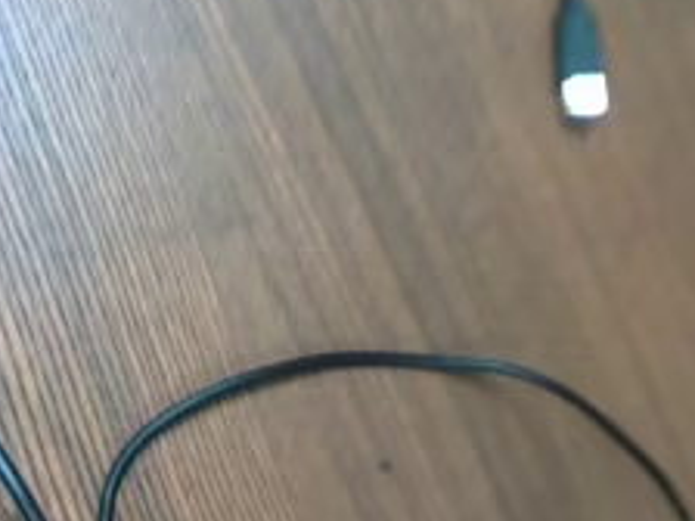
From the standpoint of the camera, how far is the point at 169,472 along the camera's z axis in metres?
0.250

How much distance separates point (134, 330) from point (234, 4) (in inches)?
3.84

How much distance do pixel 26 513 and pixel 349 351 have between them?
9.0cm

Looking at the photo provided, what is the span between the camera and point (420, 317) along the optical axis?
0.290 metres

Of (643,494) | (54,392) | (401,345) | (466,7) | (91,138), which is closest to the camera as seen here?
(54,392)

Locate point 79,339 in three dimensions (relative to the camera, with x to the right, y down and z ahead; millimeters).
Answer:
(-63, 19, 250)

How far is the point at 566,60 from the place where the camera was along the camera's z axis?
33.5 cm

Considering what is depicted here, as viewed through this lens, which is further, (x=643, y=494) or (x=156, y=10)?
(x=643, y=494)

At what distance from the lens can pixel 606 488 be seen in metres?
0.301

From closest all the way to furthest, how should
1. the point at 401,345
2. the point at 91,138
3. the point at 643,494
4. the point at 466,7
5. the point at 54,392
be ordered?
the point at 54,392 → the point at 91,138 → the point at 401,345 → the point at 643,494 → the point at 466,7

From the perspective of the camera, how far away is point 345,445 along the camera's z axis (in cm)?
27.0

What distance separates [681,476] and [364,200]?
136mm

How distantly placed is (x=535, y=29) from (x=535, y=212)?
6.6 centimetres

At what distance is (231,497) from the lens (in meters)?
0.254

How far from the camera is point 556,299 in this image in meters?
0.312

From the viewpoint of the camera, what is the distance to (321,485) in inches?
10.40

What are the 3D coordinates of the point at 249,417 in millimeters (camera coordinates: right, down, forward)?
(-24, 40, 261)

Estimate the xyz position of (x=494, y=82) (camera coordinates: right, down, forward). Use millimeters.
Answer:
(48, -57, 324)

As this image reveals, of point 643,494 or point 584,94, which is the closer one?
point 643,494

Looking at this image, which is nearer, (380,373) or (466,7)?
(380,373)

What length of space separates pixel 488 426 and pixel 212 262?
0.091 m

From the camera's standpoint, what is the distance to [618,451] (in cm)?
30.6
